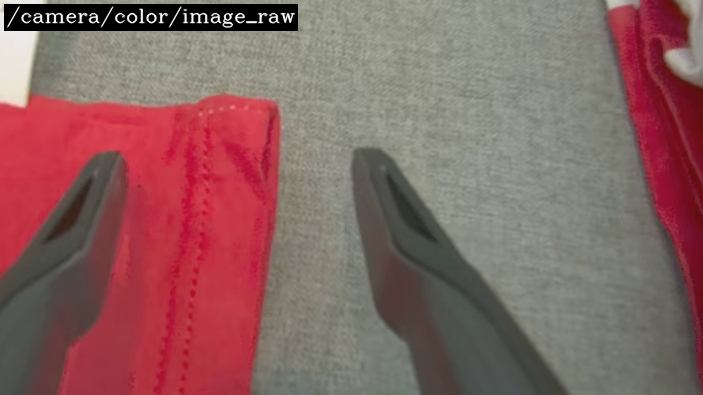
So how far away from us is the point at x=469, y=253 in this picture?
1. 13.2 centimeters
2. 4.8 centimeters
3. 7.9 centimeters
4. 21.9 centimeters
1.
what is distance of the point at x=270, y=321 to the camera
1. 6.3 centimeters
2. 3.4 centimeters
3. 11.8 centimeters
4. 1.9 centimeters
3.
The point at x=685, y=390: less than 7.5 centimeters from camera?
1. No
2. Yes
1.
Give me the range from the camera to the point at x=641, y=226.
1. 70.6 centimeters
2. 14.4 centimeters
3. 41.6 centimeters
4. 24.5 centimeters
2.
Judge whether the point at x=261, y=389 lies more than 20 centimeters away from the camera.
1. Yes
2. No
2.
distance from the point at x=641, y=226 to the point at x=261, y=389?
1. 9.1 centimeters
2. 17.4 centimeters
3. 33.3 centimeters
1.
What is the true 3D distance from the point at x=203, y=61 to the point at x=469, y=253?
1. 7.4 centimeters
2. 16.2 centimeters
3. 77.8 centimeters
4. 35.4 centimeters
1.
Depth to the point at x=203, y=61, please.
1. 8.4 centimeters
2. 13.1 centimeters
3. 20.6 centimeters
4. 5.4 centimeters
2.
